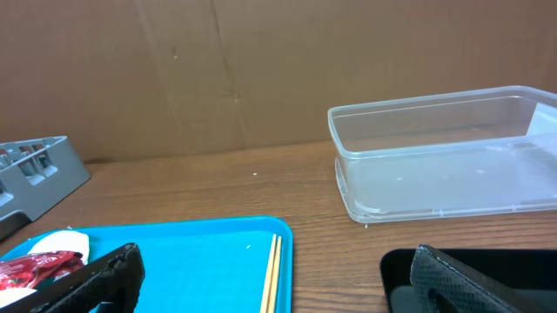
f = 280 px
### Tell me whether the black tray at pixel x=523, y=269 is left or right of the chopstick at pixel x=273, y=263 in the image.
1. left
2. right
2

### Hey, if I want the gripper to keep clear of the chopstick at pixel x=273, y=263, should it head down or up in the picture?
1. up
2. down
1

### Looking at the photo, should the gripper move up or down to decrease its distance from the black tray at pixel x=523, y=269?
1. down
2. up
1

